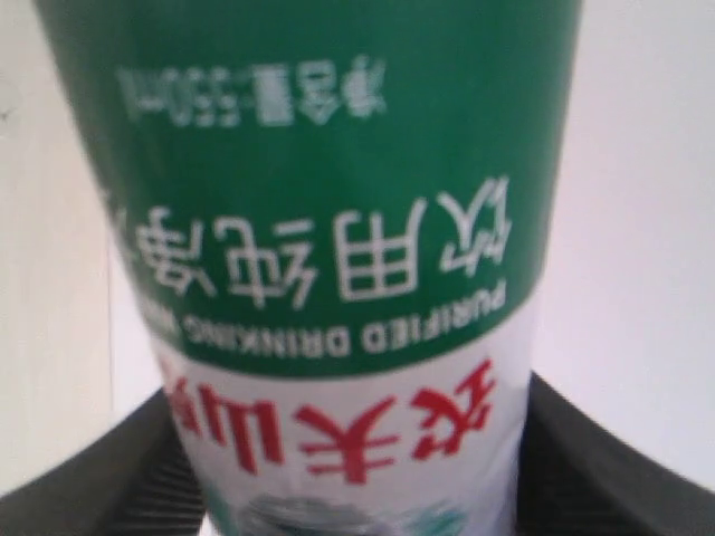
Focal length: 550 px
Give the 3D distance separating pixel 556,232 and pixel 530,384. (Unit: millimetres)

about 347 millimetres

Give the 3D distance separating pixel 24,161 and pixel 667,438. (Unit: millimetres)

about 569 millimetres

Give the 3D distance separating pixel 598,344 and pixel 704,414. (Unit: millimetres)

about 89 millimetres

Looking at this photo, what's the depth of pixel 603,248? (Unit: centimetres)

about 40.9 centimetres

